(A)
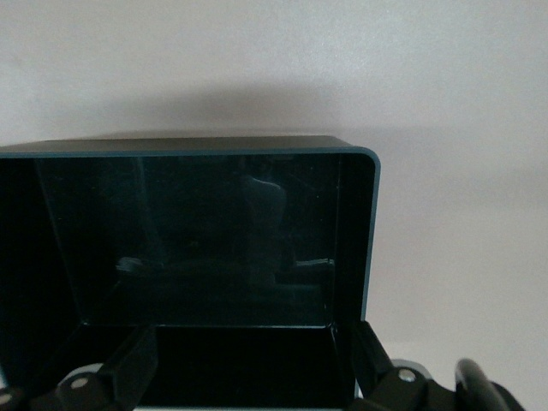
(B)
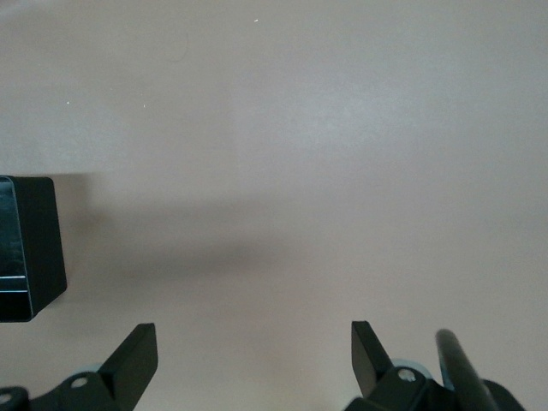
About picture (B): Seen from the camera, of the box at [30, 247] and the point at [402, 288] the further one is the point at [402, 288].
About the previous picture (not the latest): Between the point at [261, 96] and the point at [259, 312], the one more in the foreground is the point at [261, 96].
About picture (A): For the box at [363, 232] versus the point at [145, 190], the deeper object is the point at [145, 190].
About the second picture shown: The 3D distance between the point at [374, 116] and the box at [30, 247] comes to 60.6cm.
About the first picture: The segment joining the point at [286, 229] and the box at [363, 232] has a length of 10.7cm.
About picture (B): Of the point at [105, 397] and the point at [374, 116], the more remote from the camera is the point at [374, 116].
